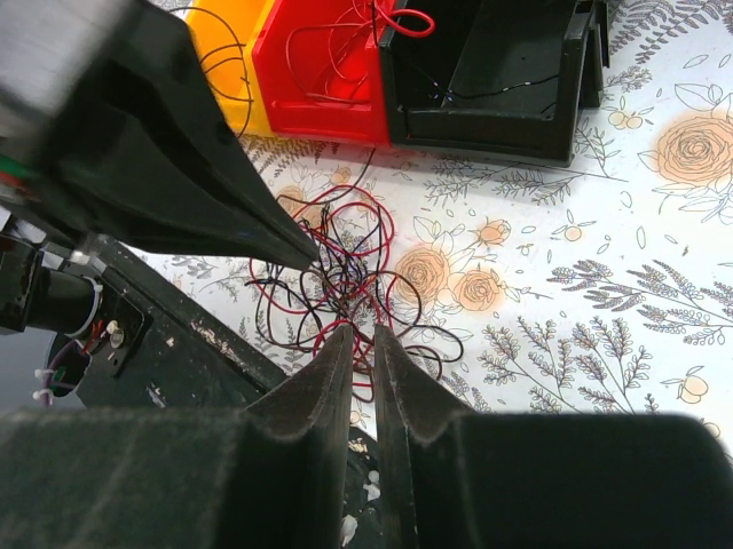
As seen in the photo, which lies farther from the camera: the surface at x=4, y=111 or the surface at x=407, y=184?
surface at x=407, y=184

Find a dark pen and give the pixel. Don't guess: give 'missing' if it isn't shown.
missing

Which is nearest the camera out of the surface at x=694, y=31 and the red bin? Don't guess: give 'missing' if it isn't shown.
surface at x=694, y=31

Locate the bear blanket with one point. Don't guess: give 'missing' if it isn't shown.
missing

